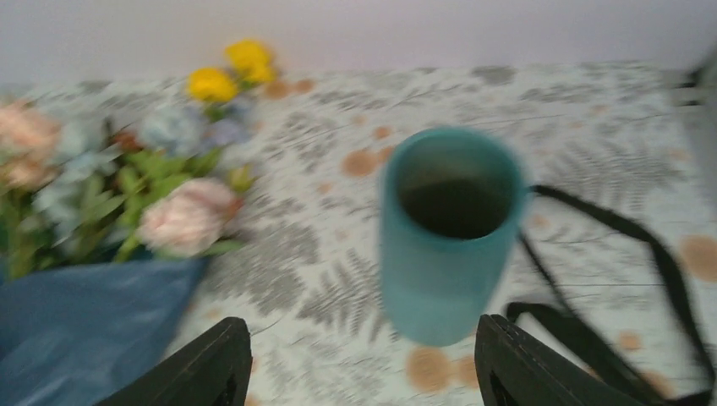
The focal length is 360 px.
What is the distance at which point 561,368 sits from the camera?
0.063 m

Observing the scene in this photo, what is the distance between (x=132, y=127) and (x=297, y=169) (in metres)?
0.267

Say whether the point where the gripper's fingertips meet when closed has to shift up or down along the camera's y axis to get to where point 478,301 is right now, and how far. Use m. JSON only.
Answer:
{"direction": "down", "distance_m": 0.028}

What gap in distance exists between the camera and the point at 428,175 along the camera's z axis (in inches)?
8.11

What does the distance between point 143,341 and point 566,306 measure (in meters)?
0.394

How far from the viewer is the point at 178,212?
34.6cm

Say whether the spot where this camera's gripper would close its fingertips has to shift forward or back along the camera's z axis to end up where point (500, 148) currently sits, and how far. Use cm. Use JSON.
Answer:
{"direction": "forward", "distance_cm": 8.3}

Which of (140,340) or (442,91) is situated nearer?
(140,340)

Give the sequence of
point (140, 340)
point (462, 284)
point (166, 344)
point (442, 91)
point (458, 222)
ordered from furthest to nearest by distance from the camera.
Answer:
point (442, 91)
point (166, 344)
point (140, 340)
point (458, 222)
point (462, 284)

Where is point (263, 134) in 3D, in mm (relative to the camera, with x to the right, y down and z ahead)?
(-129, -95, 484)

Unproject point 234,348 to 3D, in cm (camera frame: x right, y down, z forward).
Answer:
(-3.0, 3.3, 8.5)

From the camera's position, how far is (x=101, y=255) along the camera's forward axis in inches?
15.64

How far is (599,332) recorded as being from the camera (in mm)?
328

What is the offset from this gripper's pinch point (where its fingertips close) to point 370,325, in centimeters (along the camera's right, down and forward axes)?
(0.8, 8.3, 26.1)

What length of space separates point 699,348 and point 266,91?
21.96 inches

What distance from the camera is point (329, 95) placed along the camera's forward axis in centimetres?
50.3

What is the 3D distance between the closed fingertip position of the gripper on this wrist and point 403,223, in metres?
0.076

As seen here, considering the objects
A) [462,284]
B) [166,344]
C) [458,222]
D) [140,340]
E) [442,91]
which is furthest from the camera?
[442,91]

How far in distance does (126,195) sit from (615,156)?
1.807 ft

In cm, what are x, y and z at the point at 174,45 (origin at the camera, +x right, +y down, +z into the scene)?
(-25.9, -22.5, 50.3)

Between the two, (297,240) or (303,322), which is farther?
(297,240)

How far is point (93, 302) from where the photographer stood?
32.7cm

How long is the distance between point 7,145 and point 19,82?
31.7cm

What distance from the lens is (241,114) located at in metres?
0.499

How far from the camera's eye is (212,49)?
50.7cm

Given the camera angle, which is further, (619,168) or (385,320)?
(619,168)

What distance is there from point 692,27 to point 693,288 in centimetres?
31.1
